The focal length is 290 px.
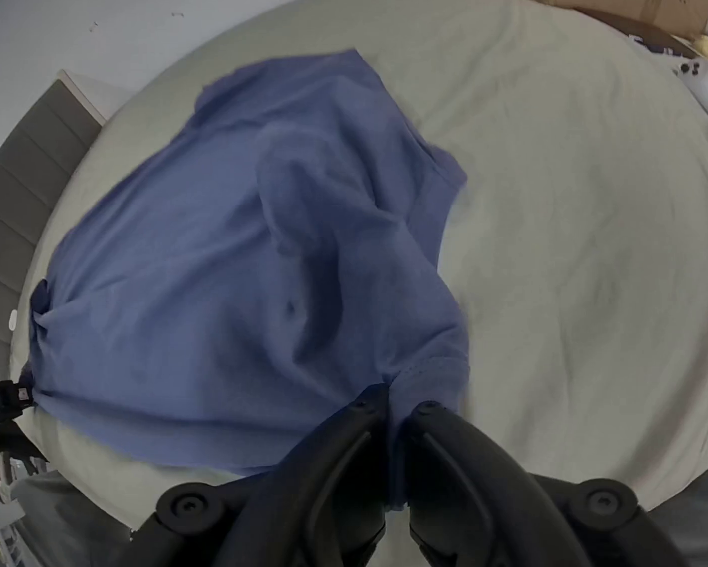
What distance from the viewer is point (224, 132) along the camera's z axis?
0.24 metres

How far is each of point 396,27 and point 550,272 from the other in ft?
1.17

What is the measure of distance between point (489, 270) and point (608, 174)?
0.11 metres

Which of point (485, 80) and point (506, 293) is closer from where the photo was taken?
point (506, 293)

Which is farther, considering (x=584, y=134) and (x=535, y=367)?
(x=584, y=134)

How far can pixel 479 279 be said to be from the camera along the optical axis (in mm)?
123

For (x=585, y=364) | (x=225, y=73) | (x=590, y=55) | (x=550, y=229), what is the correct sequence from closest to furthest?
(x=585, y=364) → (x=550, y=229) → (x=590, y=55) → (x=225, y=73)

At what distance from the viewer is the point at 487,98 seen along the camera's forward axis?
0.17m

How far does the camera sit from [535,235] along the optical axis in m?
0.12

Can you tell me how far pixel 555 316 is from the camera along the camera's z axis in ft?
0.35

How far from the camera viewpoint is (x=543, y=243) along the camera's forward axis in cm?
11.9

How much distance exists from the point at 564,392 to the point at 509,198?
10.3 centimetres

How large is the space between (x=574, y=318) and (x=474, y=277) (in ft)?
0.17

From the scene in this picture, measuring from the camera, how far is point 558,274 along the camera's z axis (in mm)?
111

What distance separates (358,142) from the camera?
0.17 meters

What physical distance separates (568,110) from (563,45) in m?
0.15

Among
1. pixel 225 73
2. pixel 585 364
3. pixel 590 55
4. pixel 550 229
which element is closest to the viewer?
pixel 585 364

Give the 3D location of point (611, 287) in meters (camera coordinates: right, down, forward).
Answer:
(0.124, 0.003, 0.100)

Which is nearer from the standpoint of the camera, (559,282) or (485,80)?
(559,282)

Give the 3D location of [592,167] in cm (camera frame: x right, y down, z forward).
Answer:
(14.5, -7.1, 12.3)

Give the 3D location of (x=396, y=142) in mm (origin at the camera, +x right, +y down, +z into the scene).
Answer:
(25, -90, 166)

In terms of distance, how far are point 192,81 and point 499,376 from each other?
0.66m

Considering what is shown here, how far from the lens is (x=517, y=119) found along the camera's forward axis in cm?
15.2
